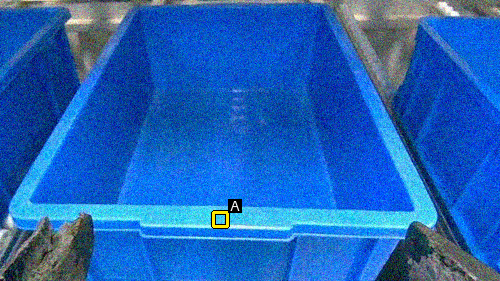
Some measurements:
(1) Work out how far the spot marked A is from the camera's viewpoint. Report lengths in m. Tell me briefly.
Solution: Looks like 0.287 m.
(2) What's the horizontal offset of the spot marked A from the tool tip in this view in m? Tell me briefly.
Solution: It's 0.008 m to the left.
